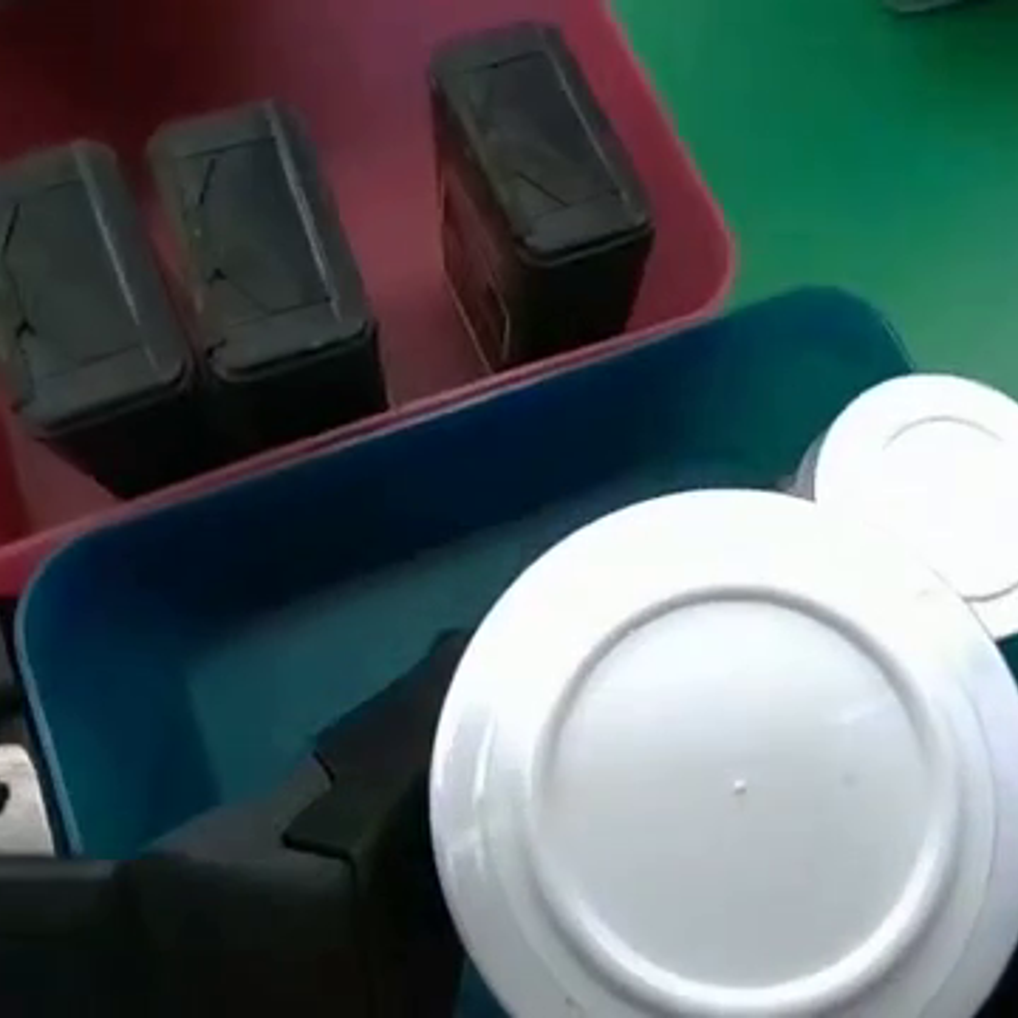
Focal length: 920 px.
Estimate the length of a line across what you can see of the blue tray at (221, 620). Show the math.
Physical size ≈ 19.1 cm
Opposite edges: (39, 728), (883, 325)
Size in the image = √((883 − 39)² + (728 − 325)²) = 935 px
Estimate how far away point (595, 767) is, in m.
0.068
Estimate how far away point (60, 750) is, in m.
0.167
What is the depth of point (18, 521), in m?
0.236
